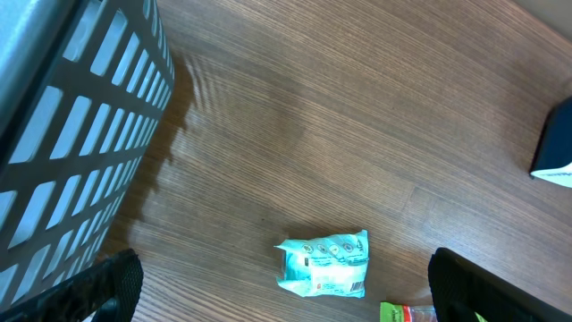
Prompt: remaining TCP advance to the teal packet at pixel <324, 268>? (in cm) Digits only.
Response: 15.8

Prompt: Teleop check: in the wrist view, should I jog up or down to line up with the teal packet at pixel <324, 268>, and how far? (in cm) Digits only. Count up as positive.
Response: -16.8

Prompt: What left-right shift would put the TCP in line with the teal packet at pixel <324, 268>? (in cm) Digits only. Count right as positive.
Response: 4.1

